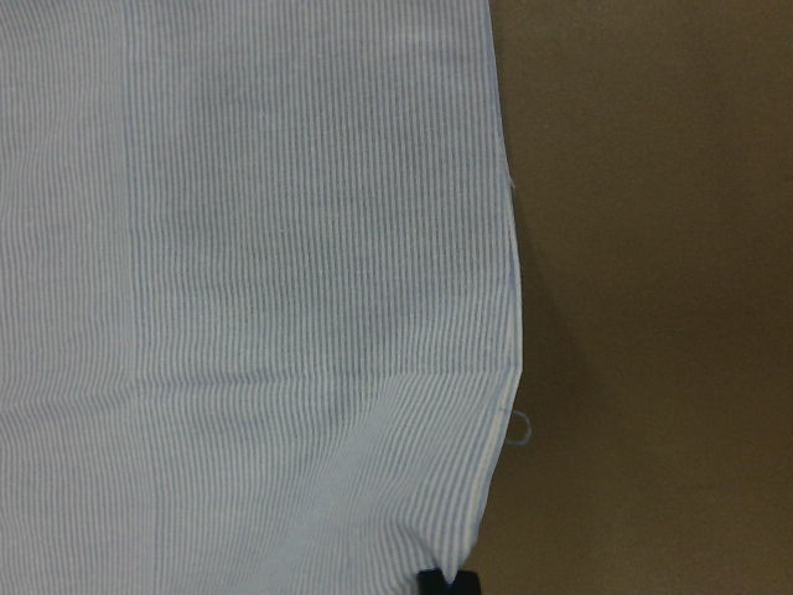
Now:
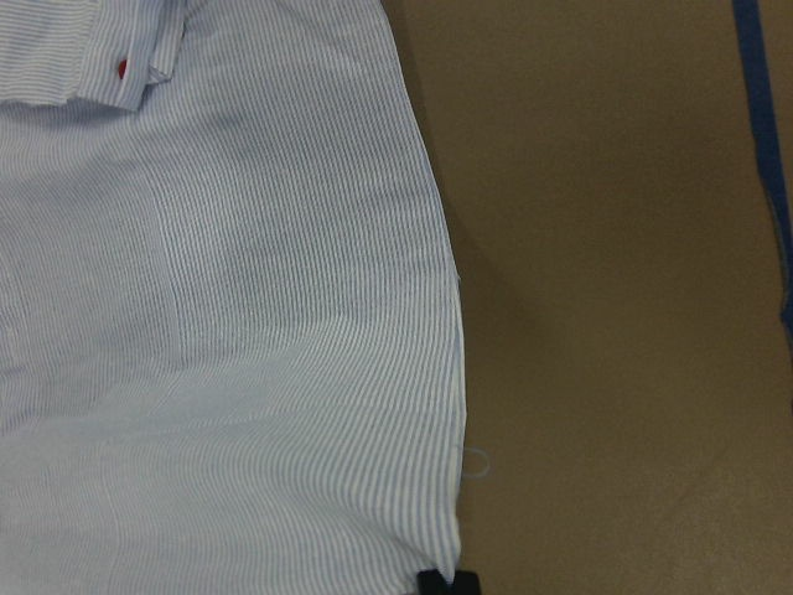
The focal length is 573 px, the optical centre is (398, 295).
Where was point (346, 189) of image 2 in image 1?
[377, 40]
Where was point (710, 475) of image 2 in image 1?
out of view
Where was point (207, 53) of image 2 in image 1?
out of view
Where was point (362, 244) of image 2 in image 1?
[387, 113]
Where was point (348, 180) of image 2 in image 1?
[382, 29]
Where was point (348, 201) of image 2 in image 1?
[377, 56]
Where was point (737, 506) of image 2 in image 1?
out of view
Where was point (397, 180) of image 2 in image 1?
[444, 37]
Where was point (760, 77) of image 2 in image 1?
out of view
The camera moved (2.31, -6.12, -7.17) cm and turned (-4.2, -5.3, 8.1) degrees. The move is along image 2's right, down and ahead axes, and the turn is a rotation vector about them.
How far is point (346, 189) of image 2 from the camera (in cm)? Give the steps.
In image 1: (377, 40)
Lens distortion: small
Without the rotation = (377, 40) rotated by (4.2, 5.3, -8.1) degrees = (390, -9)
Disparity in y = -9 − 189 = -198 px
Pixels from centre = -9 − 295 = -304 px
Depth = (focal length × move down − pixels from centre × move ahead) ÷ disparity = (573 × (-6.12) − (-304) × (-7.17)) ÷ (-198) = (-3506.76 − 2179.68) ÷ (-198) = -5686.44 ÷ (-198) = 28.7 cm
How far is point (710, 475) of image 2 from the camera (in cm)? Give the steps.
In image 1: out of view, so can't triangulate
Estimated depth ≈ 26.8 cm
